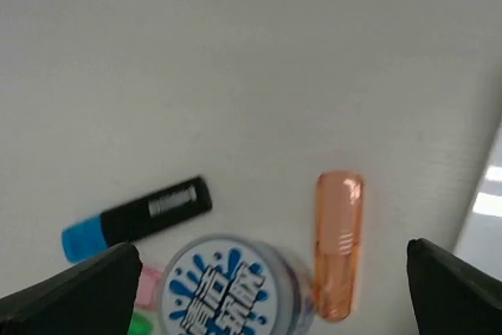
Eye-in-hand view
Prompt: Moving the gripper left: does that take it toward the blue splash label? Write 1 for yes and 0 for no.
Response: 1

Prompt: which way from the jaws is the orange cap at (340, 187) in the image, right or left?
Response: right

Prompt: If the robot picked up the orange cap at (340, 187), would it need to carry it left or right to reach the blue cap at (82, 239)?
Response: left

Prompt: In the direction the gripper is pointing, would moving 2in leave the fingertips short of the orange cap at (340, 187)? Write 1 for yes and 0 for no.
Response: 1

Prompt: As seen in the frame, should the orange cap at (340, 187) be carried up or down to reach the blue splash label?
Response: down

